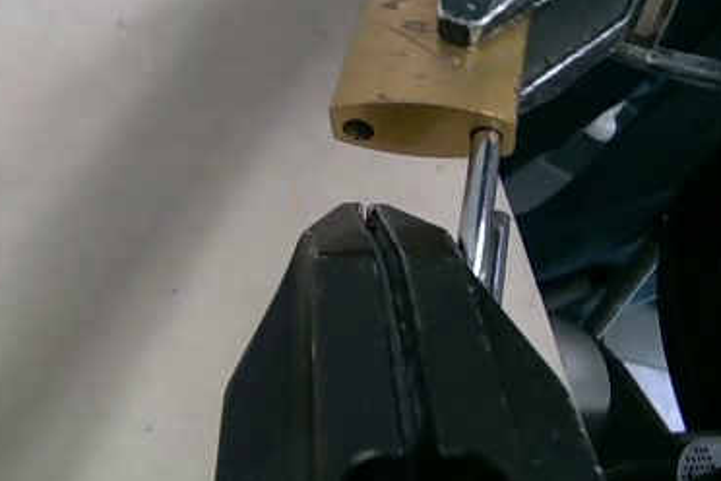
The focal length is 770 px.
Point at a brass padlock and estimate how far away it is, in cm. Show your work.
Position in the image: (415, 94)
Edge pixels: (346, 61), (519, 79)
Size in pixels = √((519 − 346)² + (79 − 61)²) = 174 px
Actual size ≈ 2.2 cm
Distance = focal length × actual size / size in pixels = 770 × 2.2 / 174 = 9.7 cm
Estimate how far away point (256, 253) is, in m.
0.233
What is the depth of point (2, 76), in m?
0.228
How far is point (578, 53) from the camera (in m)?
0.104
